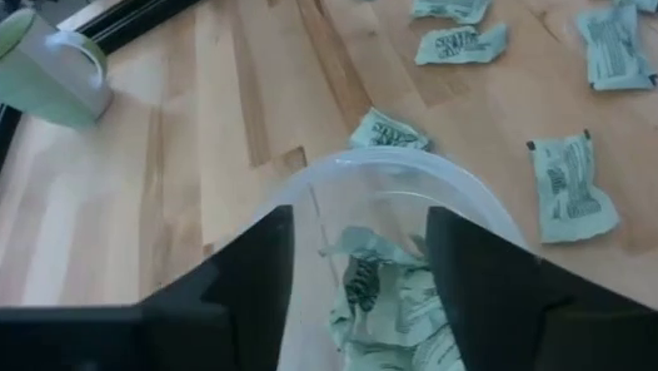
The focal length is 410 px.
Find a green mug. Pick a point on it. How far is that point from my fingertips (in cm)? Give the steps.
Where the fingertips would meet: pixel (362, 224), depth ≈ 11.0 cm
Green mug: pixel (36, 65), depth ≈ 36.0 cm
Ahead = object depth - fingertip depth = 36.0 - 11.0 = 25.0 cm
Right of the fingertips ≈ -26.9 cm
Down from the fingertips ≈ -9.8 cm
Distance = √(ahead² + right² + down²) = √(25.0² + (-26.9)² + (-9.8)²) = 38.0 cm
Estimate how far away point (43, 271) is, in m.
0.332
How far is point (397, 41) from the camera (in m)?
0.303
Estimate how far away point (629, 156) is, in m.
0.195
